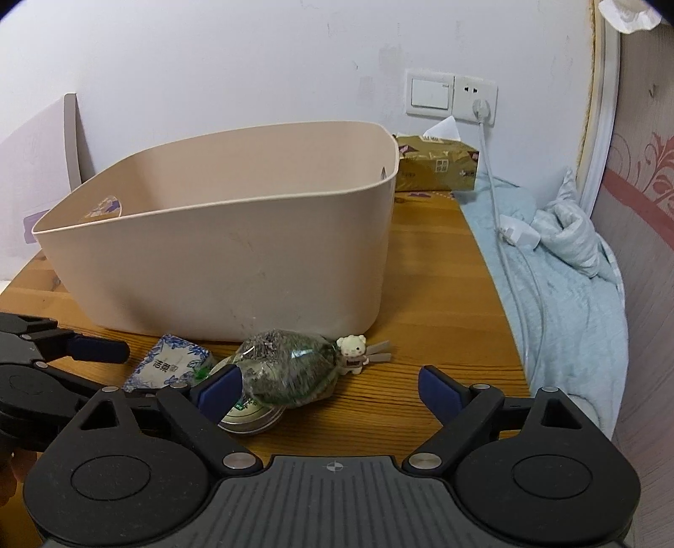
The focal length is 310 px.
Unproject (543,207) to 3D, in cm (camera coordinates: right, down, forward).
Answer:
(42.5, -18.3, 51.8)

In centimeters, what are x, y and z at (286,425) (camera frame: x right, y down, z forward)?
(-2.9, 7.7, 17.9)

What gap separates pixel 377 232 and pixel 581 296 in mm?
368

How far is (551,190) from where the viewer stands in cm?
53.3

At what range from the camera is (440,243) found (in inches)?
12.58

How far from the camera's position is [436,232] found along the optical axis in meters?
0.337

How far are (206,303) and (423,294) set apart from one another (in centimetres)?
17.3

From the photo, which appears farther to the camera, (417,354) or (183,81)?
(183,81)

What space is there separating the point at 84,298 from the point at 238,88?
49.4cm

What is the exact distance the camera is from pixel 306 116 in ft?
1.707

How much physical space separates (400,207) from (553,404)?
344 mm

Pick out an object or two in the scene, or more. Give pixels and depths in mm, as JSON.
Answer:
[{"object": "round tin", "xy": [248, 415], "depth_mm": 162}]

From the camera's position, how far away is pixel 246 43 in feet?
1.391

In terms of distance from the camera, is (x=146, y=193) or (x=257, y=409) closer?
(x=257, y=409)

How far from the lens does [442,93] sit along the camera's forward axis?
453 millimetres

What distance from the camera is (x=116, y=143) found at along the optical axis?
56.4 centimetres

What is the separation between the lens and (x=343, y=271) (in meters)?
0.168

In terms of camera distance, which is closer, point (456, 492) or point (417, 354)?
point (456, 492)
